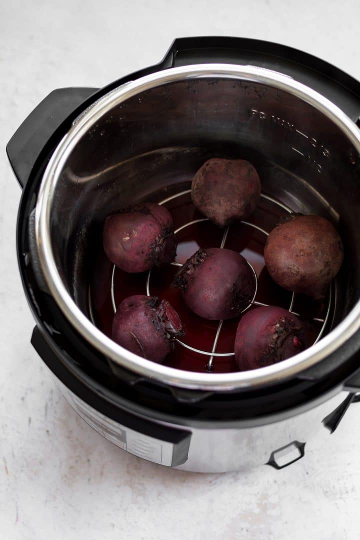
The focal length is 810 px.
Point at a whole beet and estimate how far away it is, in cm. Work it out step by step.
Location: (304, 254)
Edges: (303, 215), (305, 293)
Span in pixels = √((305 − 303)² + (293 − 215)²) = 78 px
True span ≈ 6.1 cm
Depth = focal length × true span ÷ span in pixels = 810 × 6.1 ÷ 78 = 63.3 cm
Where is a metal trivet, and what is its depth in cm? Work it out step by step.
Location: (253, 302)
Edges: (113, 269), (335, 295)
Span in pixels = √((335 − 113)² + (295 − 269)²) = 224 px
True span ≈ 18.6 cm
Depth = focal length × true span ÷ span in pixels = 810 × 18.6 ÷ 224 = 67.3 cm
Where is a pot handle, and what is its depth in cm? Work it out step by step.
Location: (42, 129)
Edges: (12, 167), (74, 88)
Span in pixels = √((74 − 12)² + (167 − 88)²) = 100 px
True span ≈ 7.8 cm
Depth = focal length × true span ÷ span in pixels = 810 × 7.8 ÷ 100 = 63.2 cm
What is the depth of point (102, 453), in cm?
67.3
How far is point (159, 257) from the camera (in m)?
0.655
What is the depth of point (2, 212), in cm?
76.8
